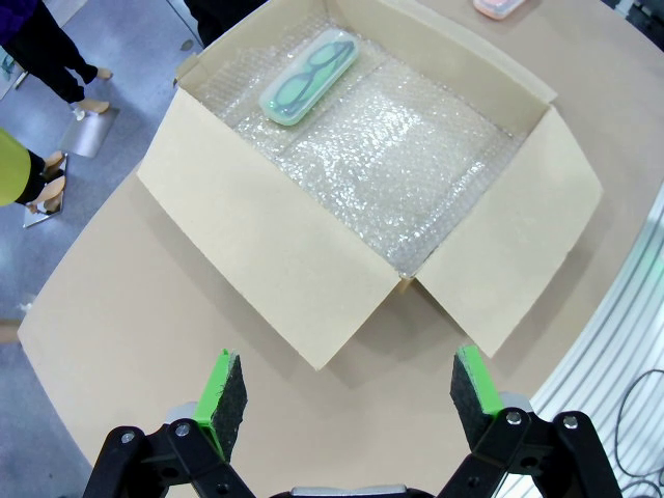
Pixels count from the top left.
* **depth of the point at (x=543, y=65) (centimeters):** 46
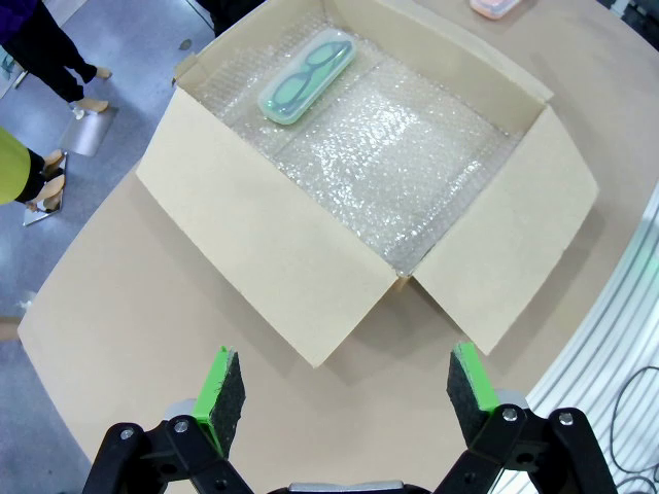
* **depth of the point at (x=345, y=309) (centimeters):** 34
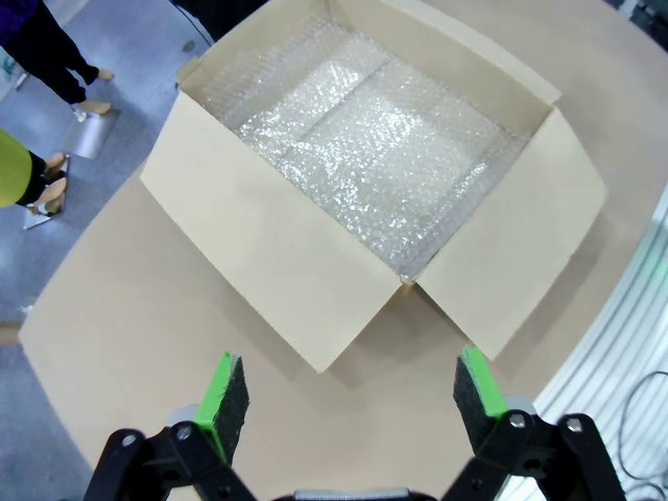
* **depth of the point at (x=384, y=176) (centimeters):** 44
